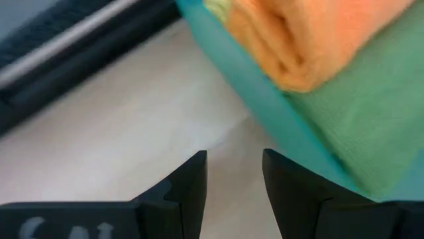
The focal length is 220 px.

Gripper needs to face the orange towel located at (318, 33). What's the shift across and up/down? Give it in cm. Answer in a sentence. Getting the TCP in line with the orange towel located at (318, 33) takes 3.4cm to the right and 6.0cm up.
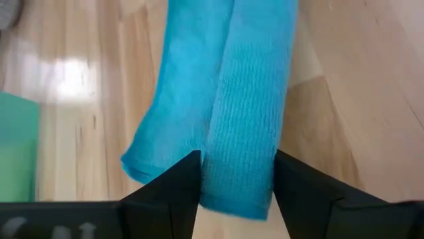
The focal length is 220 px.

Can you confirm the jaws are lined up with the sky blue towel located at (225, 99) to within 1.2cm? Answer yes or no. No
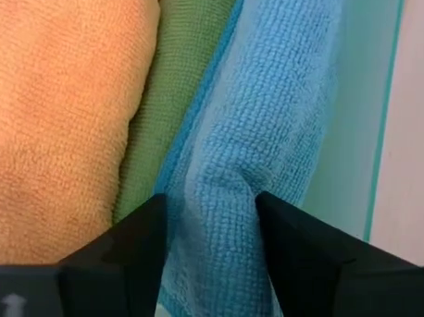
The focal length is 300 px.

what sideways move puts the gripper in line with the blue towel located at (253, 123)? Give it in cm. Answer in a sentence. Seen from the wrist camera, the blue towel located at (253, 123) is offset from the fingertips by 1.4cm to the right.
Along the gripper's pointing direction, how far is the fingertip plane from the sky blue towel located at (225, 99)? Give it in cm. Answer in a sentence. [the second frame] The along-axis distance from the fingertips to the sky blue towel located at (225, 99) works out to 0.8cm.
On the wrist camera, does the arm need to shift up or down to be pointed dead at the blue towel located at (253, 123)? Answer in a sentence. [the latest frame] Going by the hand-eye camera, the hand must shift toward the blue towel located at (253, 123) up.
